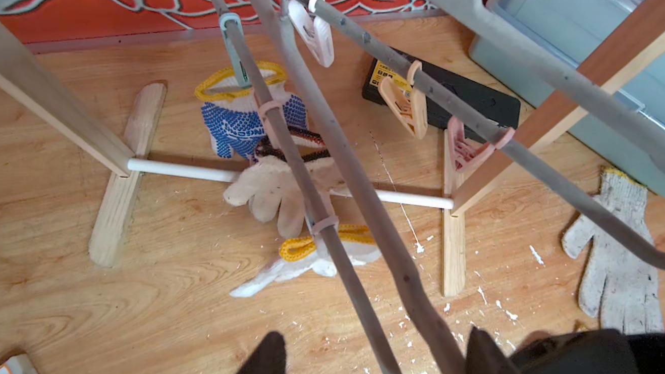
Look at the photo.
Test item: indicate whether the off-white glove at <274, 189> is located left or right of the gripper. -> Left.
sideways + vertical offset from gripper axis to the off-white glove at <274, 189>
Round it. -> Move 13 cm left and 15 cm down.
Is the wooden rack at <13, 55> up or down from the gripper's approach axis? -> Go up.
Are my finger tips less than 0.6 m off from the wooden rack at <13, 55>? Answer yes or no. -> yes
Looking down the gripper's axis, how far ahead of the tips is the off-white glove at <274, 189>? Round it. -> The off-white glove at <274, 189>: 31 cm.
